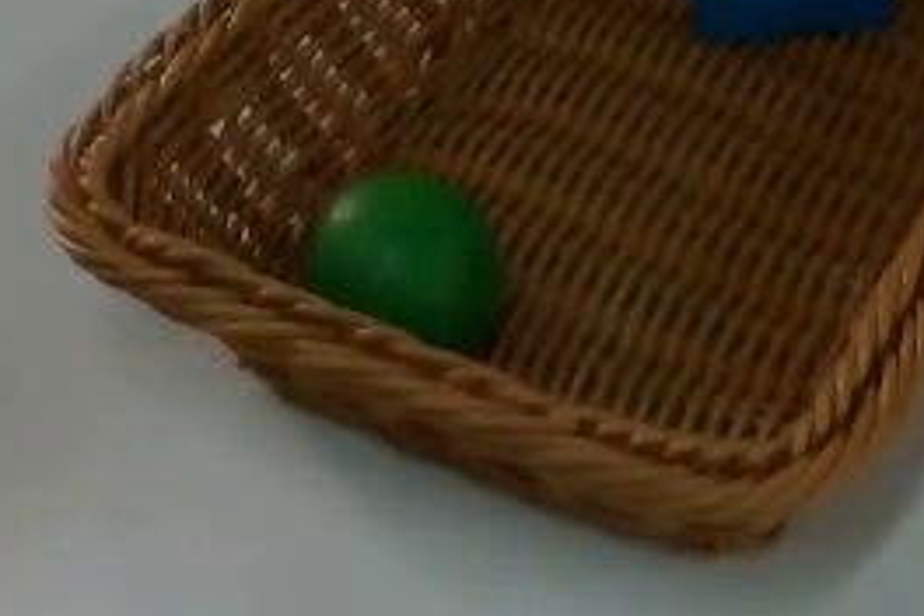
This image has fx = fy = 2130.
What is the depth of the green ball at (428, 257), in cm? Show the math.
Actual size ~ 4.3 cm
Edge pixels: (322, 212), (505, 291)
Apparent size = sqrt((505 - 322)**2 + (291 - 212)**2) = 199 px
Depth = focal length * actual size / apparent size = 2130 * 4.3 / 199 = 46.0 cm
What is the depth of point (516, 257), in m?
0.495
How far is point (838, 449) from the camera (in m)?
0.393
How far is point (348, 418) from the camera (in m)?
0.473
